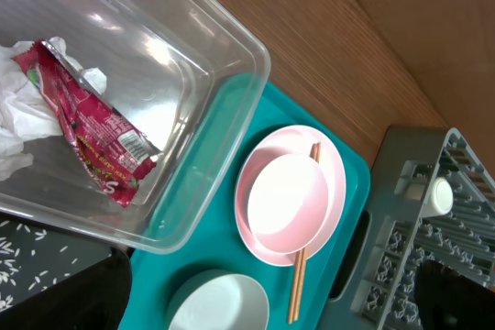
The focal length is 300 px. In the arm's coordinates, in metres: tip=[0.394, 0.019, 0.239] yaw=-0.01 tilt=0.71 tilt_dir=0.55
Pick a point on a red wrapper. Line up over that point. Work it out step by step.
Red wrapper: pixel (106, 141)
Where the gripper would land: (132, 181)
Offset right in the picture: about -0.019 m
Offset up in the picture: about 0.036 m
Picture right, in the arm's axes = (cos(yaw), sin(yaw)) = (cos(-0.01), sin(-0.01)) = (1.000, -0.010)
Picture up, in the arm's axes = (-sin(yaw), cos(yaw)) = (0.010, 1.000)
Move = offset right * picture right + offset up * picture up = -0.019 * (1.000, -0.010) + 0.036 * (0.010, 1.000) = (-0.019, 0.036) m
Target = tip + move = (0.394, 0.019) + (-0.019, 0.036) = (0.375, 0.055) m
Distance to move = sqrt((-0.019)^2 + 0.036^2) = 0.041 m
Lined up before moving (within 0.02 m)? 0.041 >= 0.02, so no
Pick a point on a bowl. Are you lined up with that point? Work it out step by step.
Bowl: pixel (288, 196)
Where the gripper would land: (132, 181)
Offset right in the picture: about 0.194 m
Offset up in the picture: about -0.039 m
Picture right, in the arm's axes = (cos(yaw), sin(yaw)) = (cos(-0.01), sin(-0.01)) = (1.000, -0.010)
Picture up, in the arm's axes = (-sin(yaw), cos(yaw)) = (0.010, 1.000)
Move = offset right * picture right + offset up * picture up = 0.194 * (1.000, -0.010) + (-0.039) * (0.010, 1.000) = (0.194, -0.041) m
Target = tip + move = (0.394, 0.019) + (0.194, -0.041) = (0.588, -0.022) m
Distance to move = sqrt(0.194^2 + (-0.041)^2) = 0.198 m
Lined up (within 0.02 m)? 0.198 >= 0.02, so no
